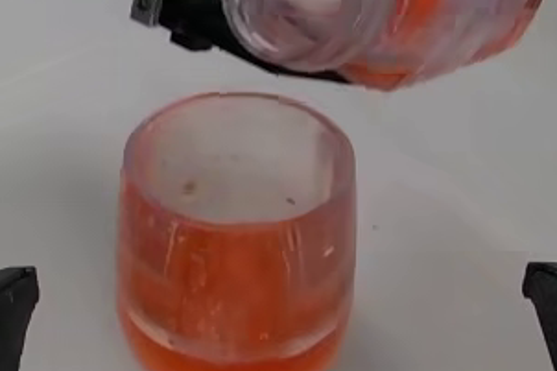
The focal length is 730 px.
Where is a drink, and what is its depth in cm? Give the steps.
Pixel: (231, 316)
Edge pixels: (119, 295), (345, 317)
Apparent size = √((345 − 119)² + (317 − 295)²) = 227 px
Actual size ≈ 6.2 cm
Depth = focal length × actual size / apparent size = 730 × 6.2 / 227 = 19.9 cm
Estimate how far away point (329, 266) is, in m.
0.189
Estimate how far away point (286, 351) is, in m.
0.190
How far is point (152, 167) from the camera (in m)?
0.190
